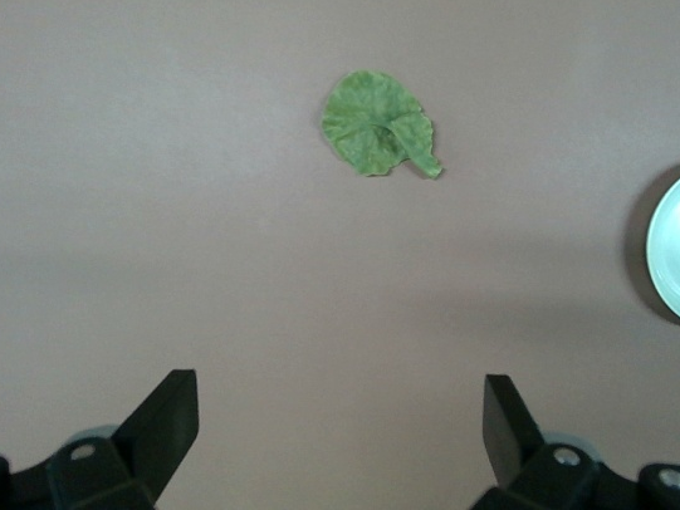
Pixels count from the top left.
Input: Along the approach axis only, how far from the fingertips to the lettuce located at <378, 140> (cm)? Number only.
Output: 39.1
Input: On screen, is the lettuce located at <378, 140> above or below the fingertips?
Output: above
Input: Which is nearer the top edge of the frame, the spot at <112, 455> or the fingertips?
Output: the fingertips
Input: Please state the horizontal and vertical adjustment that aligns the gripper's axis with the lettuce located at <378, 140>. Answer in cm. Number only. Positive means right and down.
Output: (1.7, -11.1)
